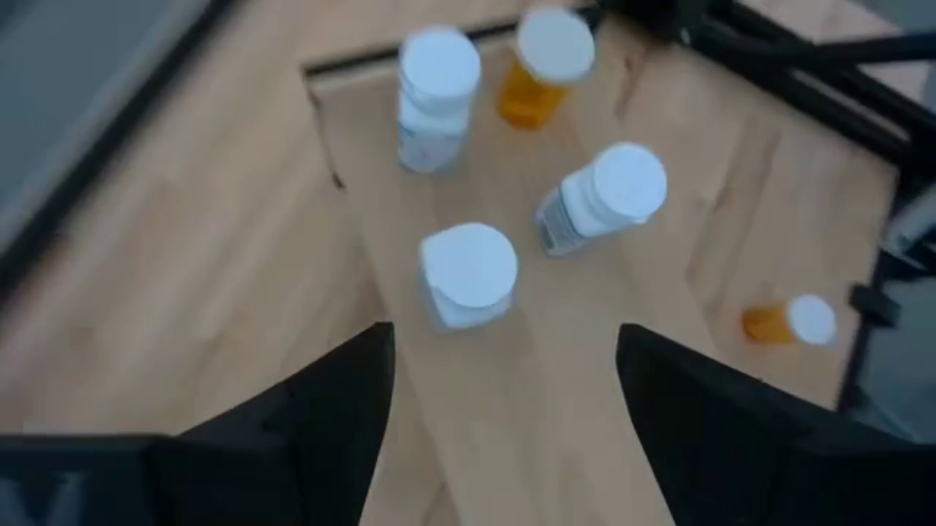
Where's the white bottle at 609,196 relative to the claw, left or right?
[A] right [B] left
A
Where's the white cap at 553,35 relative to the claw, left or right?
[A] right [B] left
A
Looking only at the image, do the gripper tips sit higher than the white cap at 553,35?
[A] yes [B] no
B
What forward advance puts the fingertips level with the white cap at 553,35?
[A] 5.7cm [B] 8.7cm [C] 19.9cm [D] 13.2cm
C
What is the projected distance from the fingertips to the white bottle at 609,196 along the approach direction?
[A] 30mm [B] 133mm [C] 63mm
B
